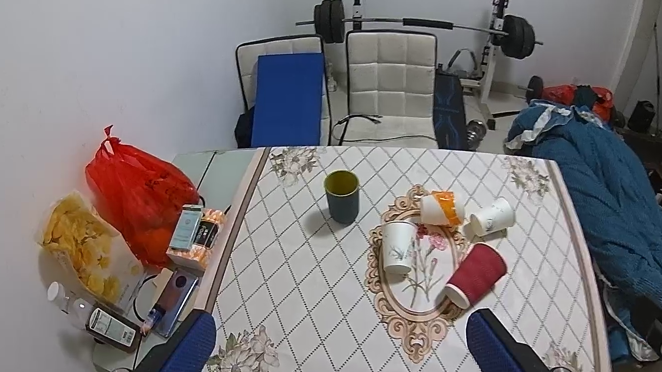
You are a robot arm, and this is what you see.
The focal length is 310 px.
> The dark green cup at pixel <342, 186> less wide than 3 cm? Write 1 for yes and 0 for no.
0
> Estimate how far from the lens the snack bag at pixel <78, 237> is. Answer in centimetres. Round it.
42 cm
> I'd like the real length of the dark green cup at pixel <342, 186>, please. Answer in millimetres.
113 mm
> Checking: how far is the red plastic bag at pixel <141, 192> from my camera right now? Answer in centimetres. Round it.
56 cm
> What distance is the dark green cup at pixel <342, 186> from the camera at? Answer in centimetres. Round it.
63 cm
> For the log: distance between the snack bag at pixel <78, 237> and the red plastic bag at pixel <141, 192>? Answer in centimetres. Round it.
18 cm
